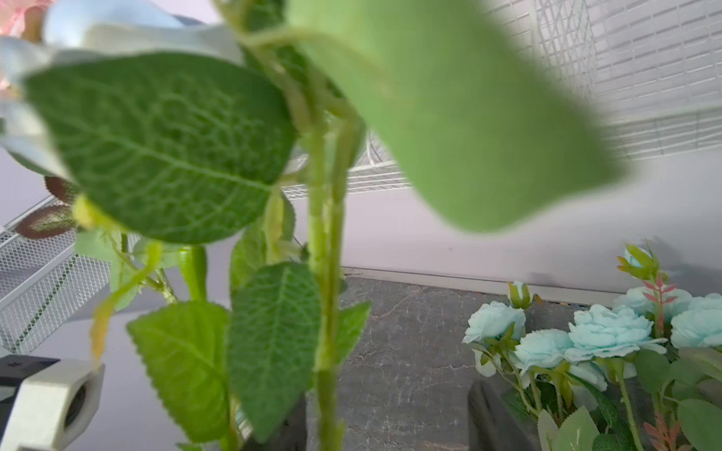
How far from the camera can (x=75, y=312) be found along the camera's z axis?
46.9 cm

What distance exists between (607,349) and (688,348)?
5.6cm

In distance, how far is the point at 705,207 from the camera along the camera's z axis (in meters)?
0.276

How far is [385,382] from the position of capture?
481mm

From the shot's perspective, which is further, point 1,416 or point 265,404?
point 1,416

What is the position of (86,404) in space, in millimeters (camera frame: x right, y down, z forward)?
(-127, 77, 177)

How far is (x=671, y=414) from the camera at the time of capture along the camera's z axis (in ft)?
0.837

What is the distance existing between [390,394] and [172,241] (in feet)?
1.488

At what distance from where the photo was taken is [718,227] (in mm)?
279

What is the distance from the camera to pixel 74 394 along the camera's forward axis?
0.170 metres

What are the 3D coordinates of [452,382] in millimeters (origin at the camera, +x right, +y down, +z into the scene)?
(111, 174, 427)

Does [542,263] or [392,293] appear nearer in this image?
[542,263]

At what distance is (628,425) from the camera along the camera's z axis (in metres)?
0.278

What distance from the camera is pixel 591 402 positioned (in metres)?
0.320

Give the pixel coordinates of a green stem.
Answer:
(327,374)

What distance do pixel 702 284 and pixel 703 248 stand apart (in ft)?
0.140

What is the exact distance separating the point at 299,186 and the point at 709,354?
1.065 ft

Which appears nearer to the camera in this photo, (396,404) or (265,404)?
(265,404)
